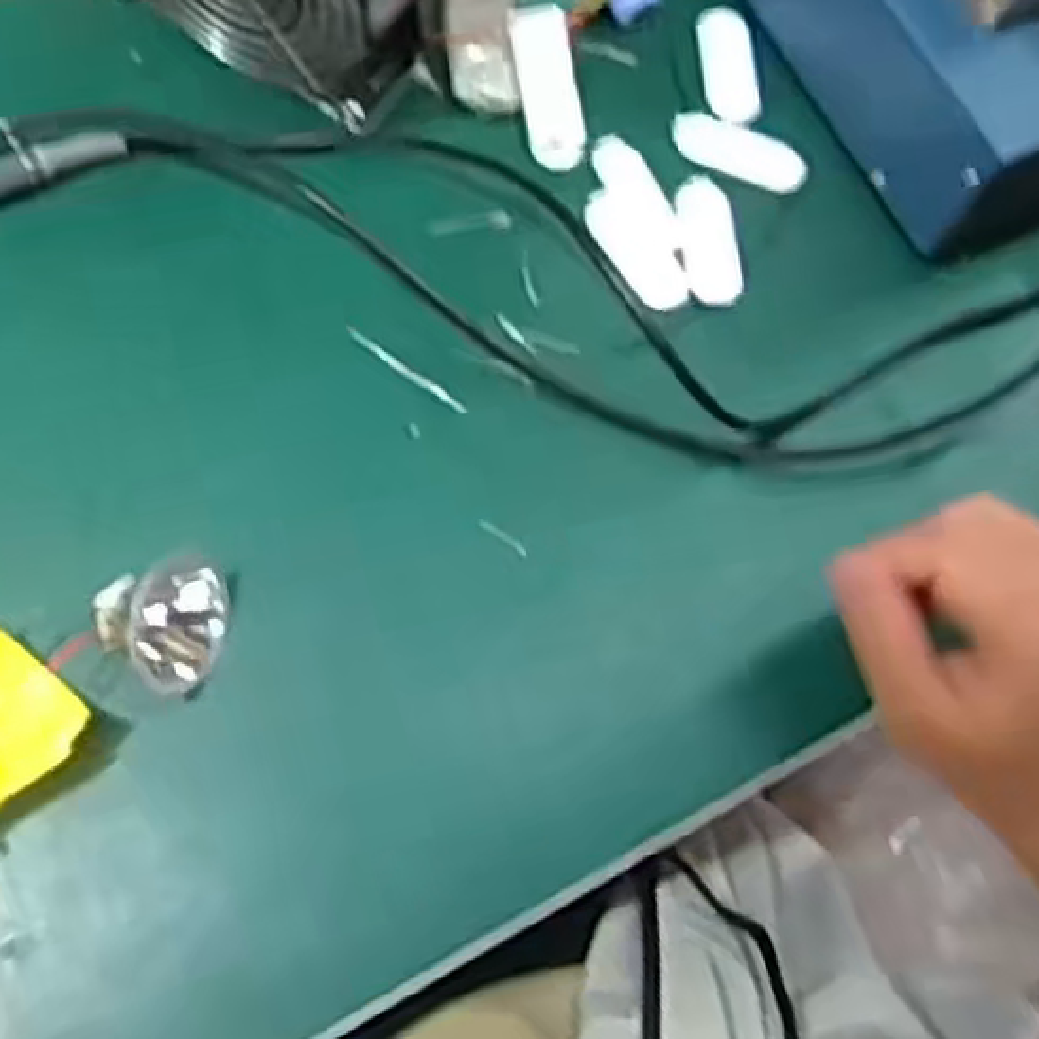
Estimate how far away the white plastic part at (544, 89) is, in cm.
50.0
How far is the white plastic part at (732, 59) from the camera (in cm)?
51.4
